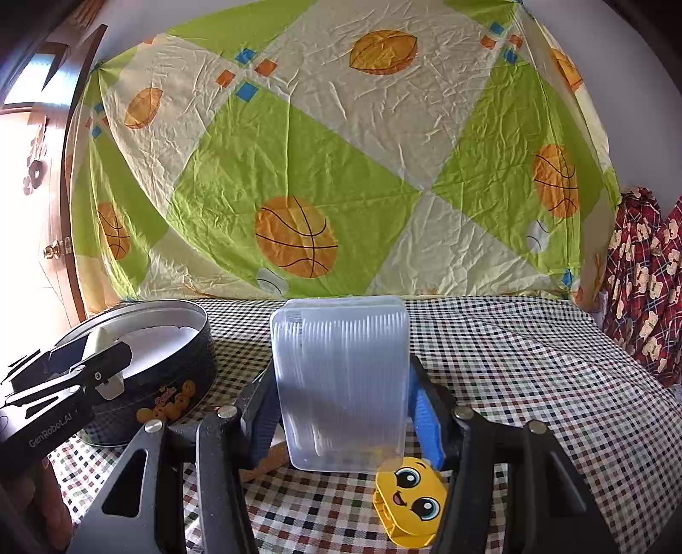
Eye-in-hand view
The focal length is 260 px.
Q: distance from camera to the spot at (301, 384) (mm)? Tell me briefly.
A: Maybe 94 millimeters.
Q: Quick one: the spot at (398, 320) or the spot at (336, 116), which is farther out from the camera? Tell me briefly.
A: The spot at (336, 116).
Q: How far does the camera sit from the spot at (426, 207) (mm)? Tell me briefly.
A: Somewhere near 433 millimeters.
Q: How far from the camera would you say the spot at (449, 292) is (mm)? Answer in a sentence.
A: I'd say 488 millimeters.
Q: Can you measure the spot at (426, 207) to the spot at (398, 320) (mm)? Tell me briefly.
A: About 398 millimeters.
Q: Camera-to-spot at (495, 261) range (mm)? Tell me briefly.
A: Approximately 447 millimeters.
